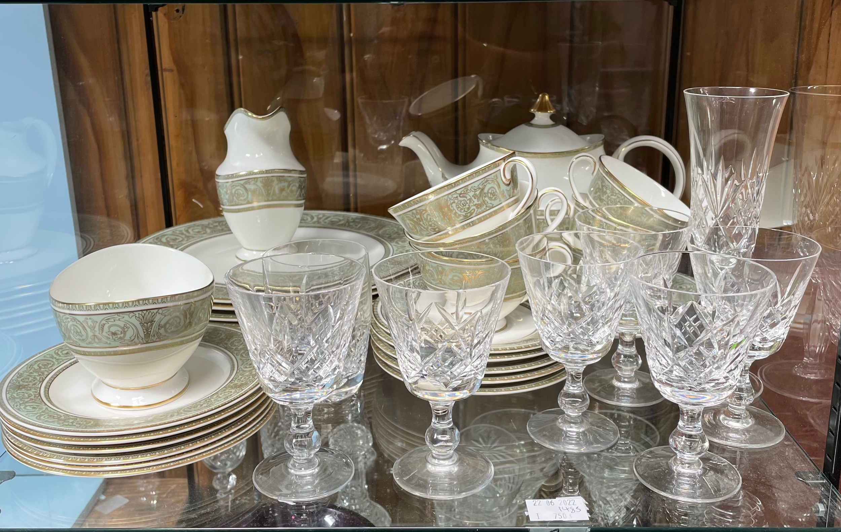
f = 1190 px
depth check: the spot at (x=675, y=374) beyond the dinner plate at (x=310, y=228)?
no
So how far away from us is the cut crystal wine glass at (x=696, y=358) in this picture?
about 737 mm
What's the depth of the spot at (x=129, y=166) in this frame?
about 1055 mm
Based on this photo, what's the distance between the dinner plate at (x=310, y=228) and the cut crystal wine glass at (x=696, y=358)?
about 434 mm
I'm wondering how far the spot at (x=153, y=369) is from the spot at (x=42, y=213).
about 281 mm
